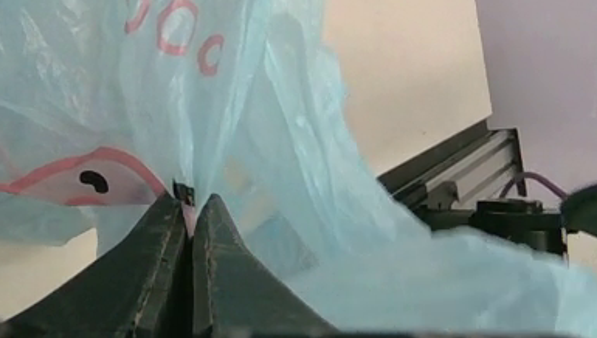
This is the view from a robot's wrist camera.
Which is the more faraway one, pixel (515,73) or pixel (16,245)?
pixel (515,73)
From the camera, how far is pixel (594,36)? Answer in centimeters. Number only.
82.8
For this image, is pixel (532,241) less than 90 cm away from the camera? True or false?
true
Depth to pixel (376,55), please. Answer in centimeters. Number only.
64.7
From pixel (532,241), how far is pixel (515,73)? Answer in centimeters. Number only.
37.3
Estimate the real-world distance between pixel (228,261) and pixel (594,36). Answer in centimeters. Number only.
82.9
